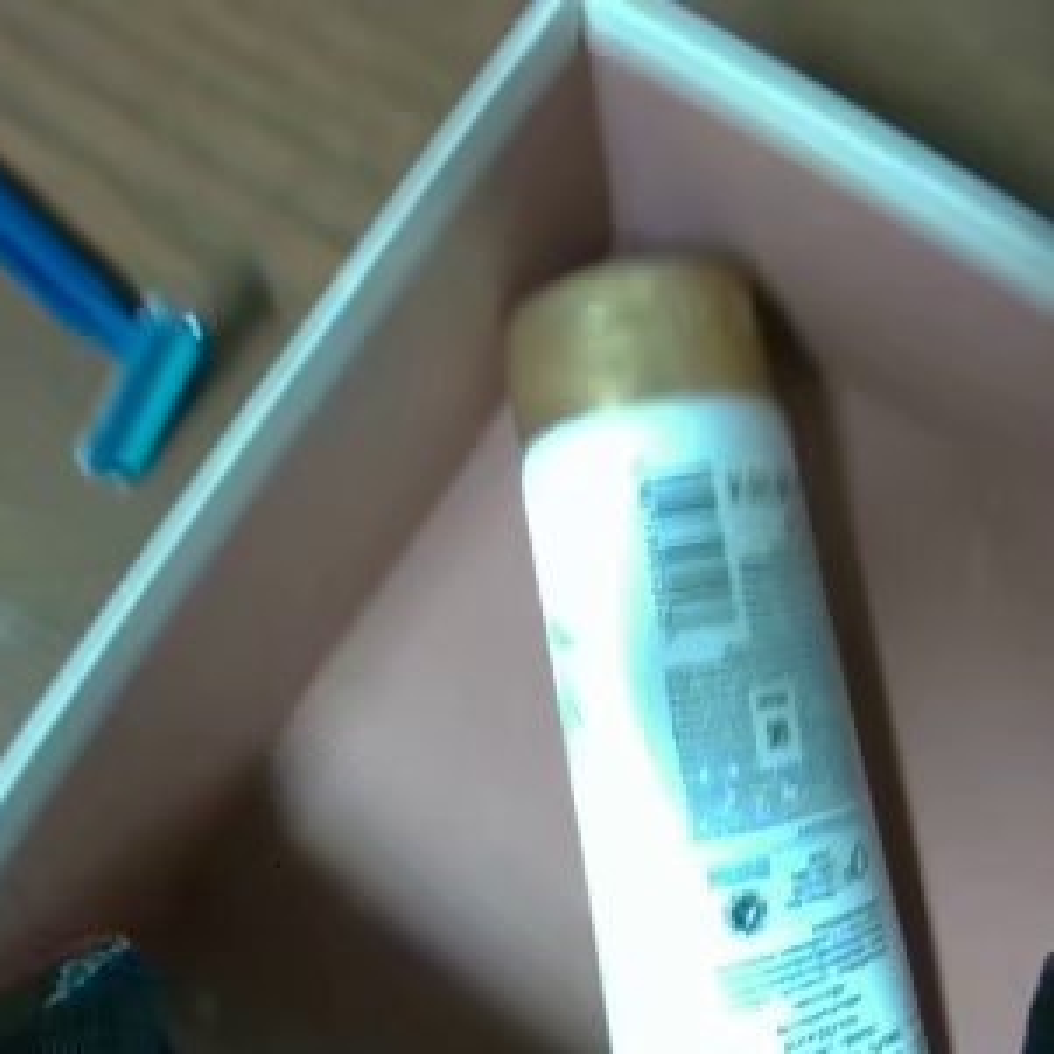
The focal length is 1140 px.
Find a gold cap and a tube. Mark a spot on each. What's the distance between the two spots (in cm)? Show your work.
Gold cap: at (639, 330), depth ≈ 19.5 cm
Tube: at (772, 1052), depth ≈ 18.7 cm
Gap across the image ≈ 12.3 cm
Depth gap = 19.5 − 18.7 = 0.8 cm
Distance = √(gap across the image² + depth gap²) = √(12.3² + 0.8²) = 12.3 cm
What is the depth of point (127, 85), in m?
0.254
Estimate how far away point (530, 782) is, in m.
0.235
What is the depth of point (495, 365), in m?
0.219
